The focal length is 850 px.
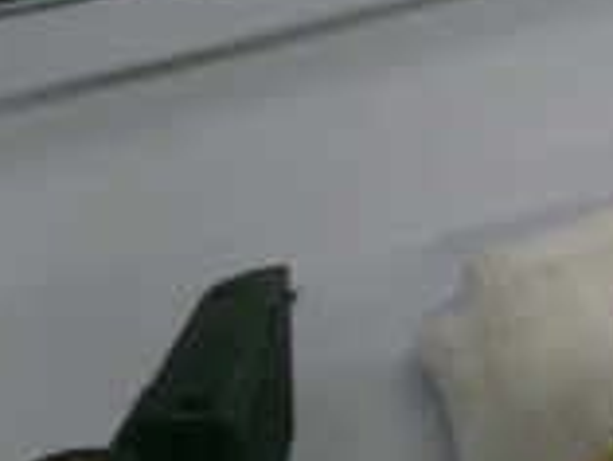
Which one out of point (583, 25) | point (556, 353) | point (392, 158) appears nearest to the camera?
point (556, 353)

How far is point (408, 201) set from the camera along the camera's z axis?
0.148 m

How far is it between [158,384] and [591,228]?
3.70 inches

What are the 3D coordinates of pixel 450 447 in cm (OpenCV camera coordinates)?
(2.2, 3.3, 12.7)

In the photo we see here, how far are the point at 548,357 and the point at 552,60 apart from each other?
67mm

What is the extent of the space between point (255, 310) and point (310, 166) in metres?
0.064

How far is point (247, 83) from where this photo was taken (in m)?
0.158

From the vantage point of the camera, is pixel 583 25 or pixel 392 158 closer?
pixel 392 158

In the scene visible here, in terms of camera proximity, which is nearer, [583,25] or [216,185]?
[216,185]

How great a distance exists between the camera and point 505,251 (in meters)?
0.142

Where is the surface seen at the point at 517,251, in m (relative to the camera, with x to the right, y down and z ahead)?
(0.036, 0.004, 0.142)

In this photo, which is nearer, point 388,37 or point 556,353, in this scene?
point 556,353

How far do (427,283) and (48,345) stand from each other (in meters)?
0.060

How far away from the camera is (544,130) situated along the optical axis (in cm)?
15.9

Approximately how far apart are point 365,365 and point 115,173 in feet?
0.173

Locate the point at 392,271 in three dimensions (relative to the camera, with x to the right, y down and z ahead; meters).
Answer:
(0.015, 0.007, 0.141)

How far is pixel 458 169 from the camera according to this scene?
153 mm

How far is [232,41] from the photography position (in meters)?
0.162

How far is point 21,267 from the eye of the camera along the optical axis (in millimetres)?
136

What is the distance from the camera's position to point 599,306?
0.435 feet

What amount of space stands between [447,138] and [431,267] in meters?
0.027

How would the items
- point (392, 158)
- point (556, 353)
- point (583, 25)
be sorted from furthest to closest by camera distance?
point (583, 25) → point (392, 158) → point (556, 353)

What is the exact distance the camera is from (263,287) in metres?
0.096
